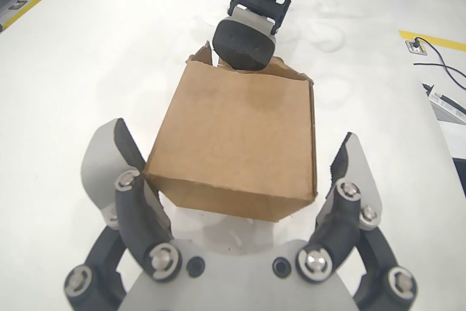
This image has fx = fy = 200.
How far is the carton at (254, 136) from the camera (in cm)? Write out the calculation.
True span ≈ 8.1 cm
Endpoints: (164, 119), (315, 148)
Apparent span = √((315 - 164)² + (148 - 119)²) = 154 px
Depth = focal length × true span / apparent span = 200 × 8.1 / 154 = 10.5 cm
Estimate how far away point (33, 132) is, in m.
0.184
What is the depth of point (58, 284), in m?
0.125
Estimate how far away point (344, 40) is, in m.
0.294
